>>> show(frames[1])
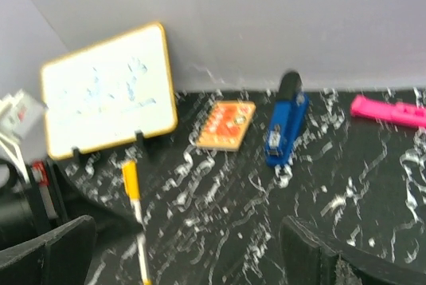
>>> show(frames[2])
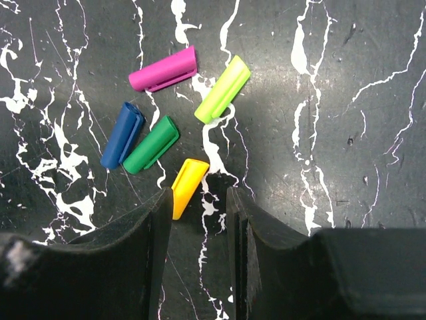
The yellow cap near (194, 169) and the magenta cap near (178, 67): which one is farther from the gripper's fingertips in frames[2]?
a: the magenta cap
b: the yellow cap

a

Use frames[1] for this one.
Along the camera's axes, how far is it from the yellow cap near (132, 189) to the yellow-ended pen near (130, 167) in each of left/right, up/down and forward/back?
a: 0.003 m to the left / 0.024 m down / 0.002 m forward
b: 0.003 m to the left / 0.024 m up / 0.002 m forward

b

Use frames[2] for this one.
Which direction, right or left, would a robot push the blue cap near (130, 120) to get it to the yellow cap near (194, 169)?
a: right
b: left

a

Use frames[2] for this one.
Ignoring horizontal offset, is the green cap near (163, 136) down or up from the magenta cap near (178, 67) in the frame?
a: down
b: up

a

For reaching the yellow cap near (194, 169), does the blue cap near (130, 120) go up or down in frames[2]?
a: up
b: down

b

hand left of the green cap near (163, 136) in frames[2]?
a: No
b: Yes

a

